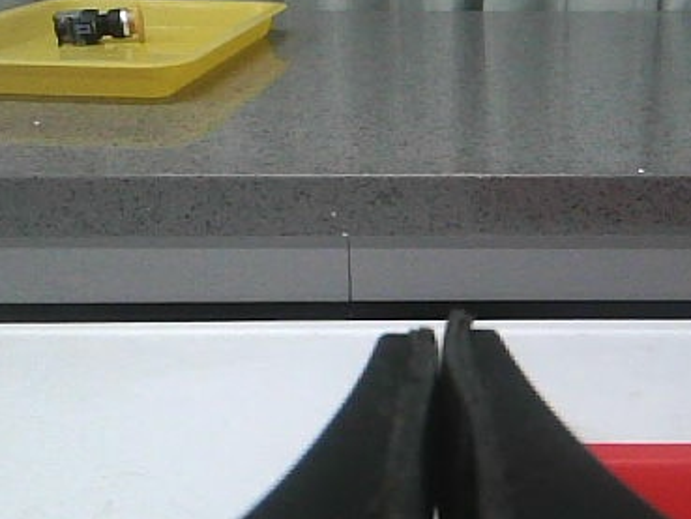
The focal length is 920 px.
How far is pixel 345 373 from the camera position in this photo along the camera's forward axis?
1.720ft

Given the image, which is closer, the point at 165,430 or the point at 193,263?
the point at 165,430

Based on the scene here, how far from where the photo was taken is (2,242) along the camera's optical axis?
0.59m

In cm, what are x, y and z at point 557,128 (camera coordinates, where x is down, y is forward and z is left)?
(-9.0, 61.9, -14.6)

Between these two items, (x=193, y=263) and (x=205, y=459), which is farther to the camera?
(x=193, y=263)

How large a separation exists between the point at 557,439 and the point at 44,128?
2.027ft

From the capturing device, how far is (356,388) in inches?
4.25

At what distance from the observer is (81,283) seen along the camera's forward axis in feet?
1.96

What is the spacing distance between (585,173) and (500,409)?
0.45 metres

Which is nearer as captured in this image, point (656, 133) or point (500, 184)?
point (500, 184)

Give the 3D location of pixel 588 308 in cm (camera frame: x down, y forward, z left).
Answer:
(3.1, 57.6, -15.4)

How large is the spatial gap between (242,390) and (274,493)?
43.6 cm

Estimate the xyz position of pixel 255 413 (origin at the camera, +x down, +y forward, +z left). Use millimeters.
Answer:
(79, 494, 46)

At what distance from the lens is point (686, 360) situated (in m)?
0.52

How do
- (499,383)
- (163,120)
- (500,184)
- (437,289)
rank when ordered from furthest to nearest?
1. (163,120)
2. (437,289)
3. (500,184)
4. (499,383)

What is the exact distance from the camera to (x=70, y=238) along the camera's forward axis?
578mm

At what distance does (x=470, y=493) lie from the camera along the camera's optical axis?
8.7 cm

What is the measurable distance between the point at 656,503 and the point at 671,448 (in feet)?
0.08

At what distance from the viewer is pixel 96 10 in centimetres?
93.0

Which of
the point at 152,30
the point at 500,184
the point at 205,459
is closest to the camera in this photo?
the point at 205,459

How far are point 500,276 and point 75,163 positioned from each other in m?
0.27

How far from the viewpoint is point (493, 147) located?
58.4cm

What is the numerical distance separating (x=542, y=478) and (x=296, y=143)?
1.759 ft
